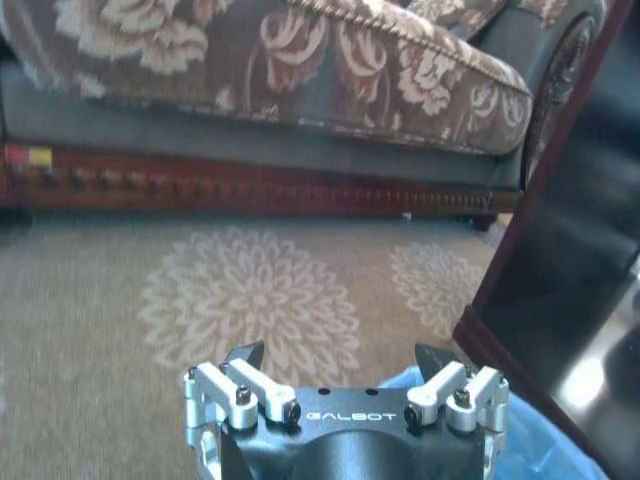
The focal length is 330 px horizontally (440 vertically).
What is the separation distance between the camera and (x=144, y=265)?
25.89 inches

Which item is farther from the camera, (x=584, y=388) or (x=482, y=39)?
(x=482, y=39)

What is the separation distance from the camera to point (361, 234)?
103.6 centimetres

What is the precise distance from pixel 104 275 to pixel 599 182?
1.002m

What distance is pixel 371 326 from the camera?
0.747 meters

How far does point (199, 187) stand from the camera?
0.681 meters

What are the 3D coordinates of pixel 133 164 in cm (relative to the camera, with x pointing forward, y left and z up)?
(60.7, 35.9, 11.1)

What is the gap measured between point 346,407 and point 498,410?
7.3cm

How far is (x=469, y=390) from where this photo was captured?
13.1 cm

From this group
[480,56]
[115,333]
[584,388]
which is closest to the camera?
[115,333]

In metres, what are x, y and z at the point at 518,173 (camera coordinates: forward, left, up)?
(1.295, -0.774, 0.210)

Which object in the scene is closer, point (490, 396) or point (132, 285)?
point (490, 396)

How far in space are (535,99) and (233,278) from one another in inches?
45.03

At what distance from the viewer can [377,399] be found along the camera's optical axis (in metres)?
0.133

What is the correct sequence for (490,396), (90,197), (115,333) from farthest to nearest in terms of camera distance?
(90,197) > (115,333) > (490,396)

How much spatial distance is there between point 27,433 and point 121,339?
0.476 ft

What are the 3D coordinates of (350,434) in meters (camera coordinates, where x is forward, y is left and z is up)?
(0.115, -0.009, -0.051)

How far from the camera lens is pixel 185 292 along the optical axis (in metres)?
0.644

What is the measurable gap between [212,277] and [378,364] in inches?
14.83

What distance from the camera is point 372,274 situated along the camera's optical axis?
0.902 metres

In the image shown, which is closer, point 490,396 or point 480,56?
point 490,396

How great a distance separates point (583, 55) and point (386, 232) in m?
0.858

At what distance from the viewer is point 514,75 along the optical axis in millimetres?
1002
